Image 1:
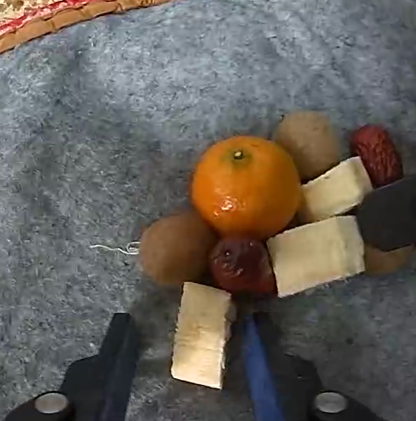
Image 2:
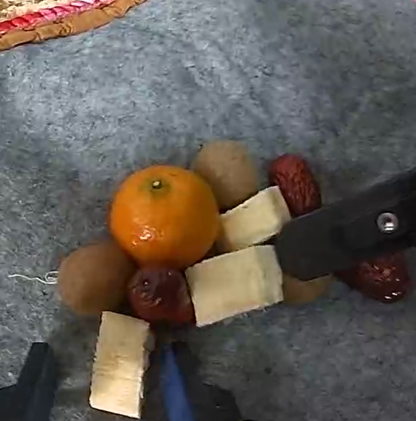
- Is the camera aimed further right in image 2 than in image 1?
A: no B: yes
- B
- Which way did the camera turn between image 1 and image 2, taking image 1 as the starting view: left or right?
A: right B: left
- A
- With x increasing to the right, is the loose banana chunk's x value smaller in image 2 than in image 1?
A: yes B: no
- A
